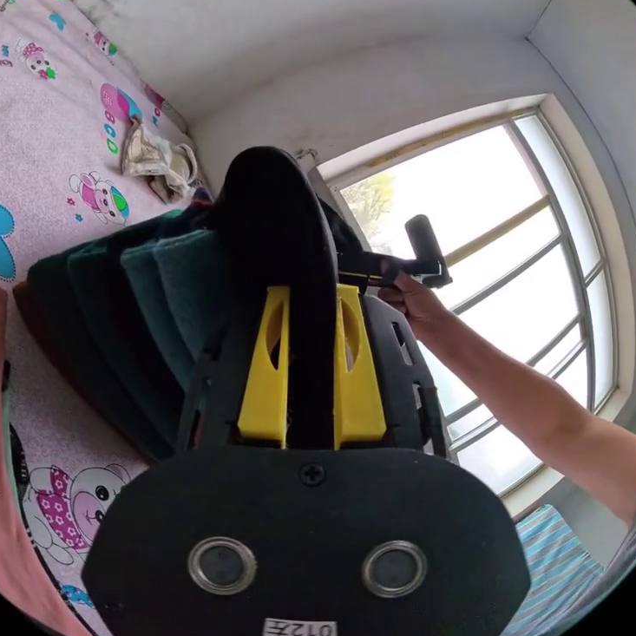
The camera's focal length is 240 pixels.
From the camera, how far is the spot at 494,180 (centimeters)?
118.7 centimeters
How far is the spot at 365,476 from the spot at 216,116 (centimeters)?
155.6 centimeters
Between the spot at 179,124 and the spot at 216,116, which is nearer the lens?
The spot at 179,124
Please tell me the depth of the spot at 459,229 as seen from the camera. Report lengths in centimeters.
126.1 centimeters
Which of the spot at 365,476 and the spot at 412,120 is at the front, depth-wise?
The spot at 365,476
